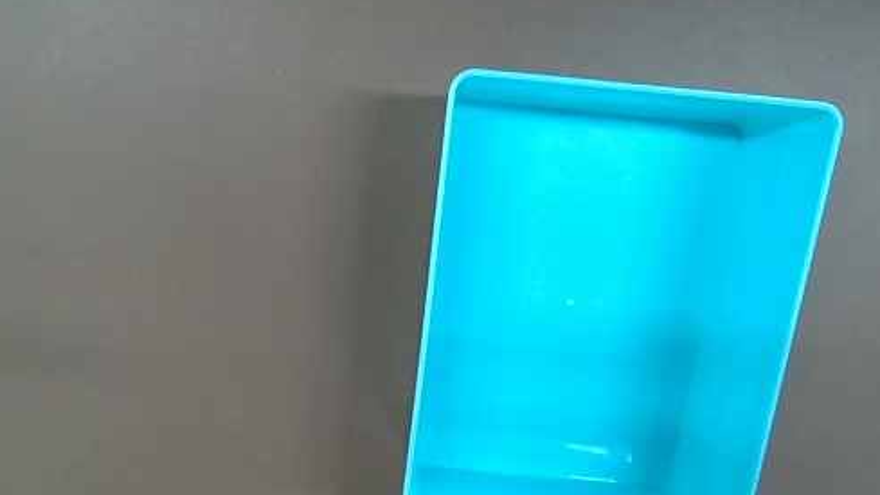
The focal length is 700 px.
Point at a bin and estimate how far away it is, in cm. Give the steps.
Location: (783, 332)
Edges: (425, 301), (792, 342)
Apparent size = √((792 − 425)² + (342 − 301)²) = 369 px
True size ≈ 25.6 cm
Distance = focal length × true size / apparent size = 700 × 25.6 / 369 = 48.6 cm
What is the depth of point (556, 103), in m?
0.503
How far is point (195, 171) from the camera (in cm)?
54.3
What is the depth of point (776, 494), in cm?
58.7
